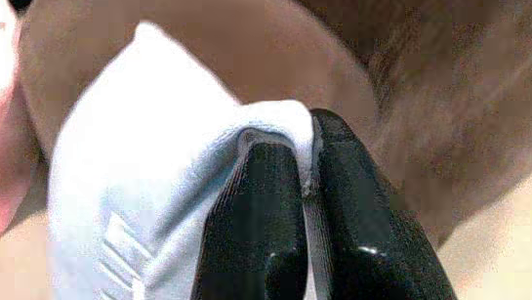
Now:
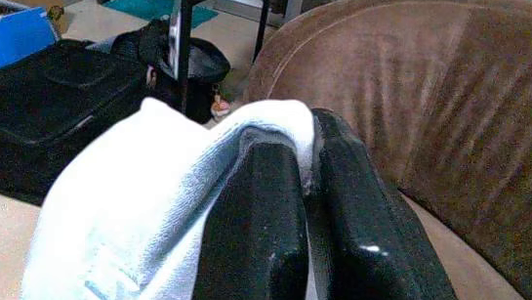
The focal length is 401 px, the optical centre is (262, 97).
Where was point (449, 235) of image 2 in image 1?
[296, 8]
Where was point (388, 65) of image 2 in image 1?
out of view
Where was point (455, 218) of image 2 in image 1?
out of view
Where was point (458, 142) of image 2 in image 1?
out of view
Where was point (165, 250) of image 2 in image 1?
moved
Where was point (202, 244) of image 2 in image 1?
on the gripper
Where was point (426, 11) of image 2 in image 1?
out of view
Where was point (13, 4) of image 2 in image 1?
out of view
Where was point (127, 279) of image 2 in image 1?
on the gripper
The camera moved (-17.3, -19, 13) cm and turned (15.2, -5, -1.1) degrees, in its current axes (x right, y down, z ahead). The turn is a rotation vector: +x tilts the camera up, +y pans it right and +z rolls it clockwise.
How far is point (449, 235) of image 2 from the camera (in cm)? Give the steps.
In image 1: (296, 8)
Lens distortion: small
Corrected for the turn = (296, 8) rotated by (-15.2, 5, 1.1) degrees = (331, 116)
Shift in y = 116 − 235 = -119 px
Pixels from centre = 116 − 97 = 19 px
Depth = (focal length × move down − pixels from centre × move ahead) ÷ shift = (401 × (-19) − 19 × 13) ÷ (-119) = (-7619 − 247) ÷ (-119) = -7866 ÷ (-119) = 66.1 cm
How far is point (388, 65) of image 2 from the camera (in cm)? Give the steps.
In image 1: out of view, so can't triangulate
Depth by eye ≈ 67.9 cm
